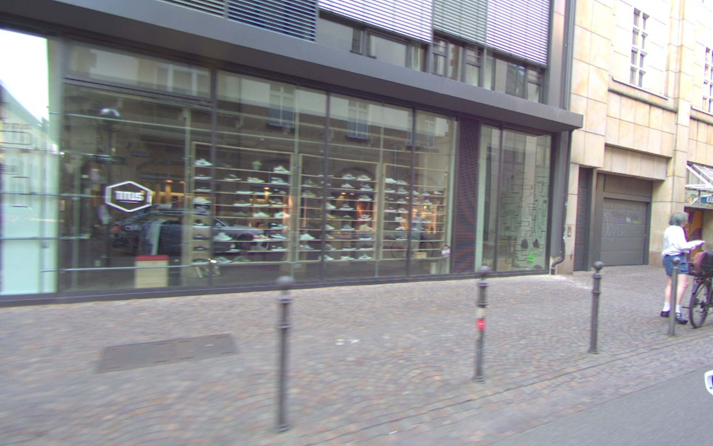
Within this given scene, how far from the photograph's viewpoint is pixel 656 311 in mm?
6395

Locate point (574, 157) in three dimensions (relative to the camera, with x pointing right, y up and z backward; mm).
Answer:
(6371, 1820, -10903)

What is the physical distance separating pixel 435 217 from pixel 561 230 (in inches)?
164

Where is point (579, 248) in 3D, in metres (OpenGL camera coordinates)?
(7.04, -0.78, -11.78)

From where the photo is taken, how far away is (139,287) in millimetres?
5872

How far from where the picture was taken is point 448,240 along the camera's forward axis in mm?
8871

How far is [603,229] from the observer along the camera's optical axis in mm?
13164

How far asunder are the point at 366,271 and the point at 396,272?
0.65m

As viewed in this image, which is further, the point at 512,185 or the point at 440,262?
the point at 512,185

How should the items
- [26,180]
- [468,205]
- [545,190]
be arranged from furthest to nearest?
1. [545,190]
2. [468,205]
3. [26,180]

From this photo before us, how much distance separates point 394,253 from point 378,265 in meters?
0.52

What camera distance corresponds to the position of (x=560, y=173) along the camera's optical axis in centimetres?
1041

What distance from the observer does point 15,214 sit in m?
5.50

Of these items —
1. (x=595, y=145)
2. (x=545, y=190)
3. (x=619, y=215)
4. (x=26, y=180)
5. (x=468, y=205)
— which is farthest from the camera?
(x=619, y=215)

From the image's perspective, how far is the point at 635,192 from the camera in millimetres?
13857

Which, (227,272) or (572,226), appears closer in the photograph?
(227,272)

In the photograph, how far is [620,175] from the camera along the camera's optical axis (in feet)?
43.6

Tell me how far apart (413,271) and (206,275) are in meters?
4.36

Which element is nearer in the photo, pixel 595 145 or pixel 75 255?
pixel 75 255

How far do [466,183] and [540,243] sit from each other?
3422mm

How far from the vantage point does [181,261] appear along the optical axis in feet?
20.4

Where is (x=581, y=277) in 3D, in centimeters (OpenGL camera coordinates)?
(580, -136, -962)

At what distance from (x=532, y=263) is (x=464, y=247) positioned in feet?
9.20
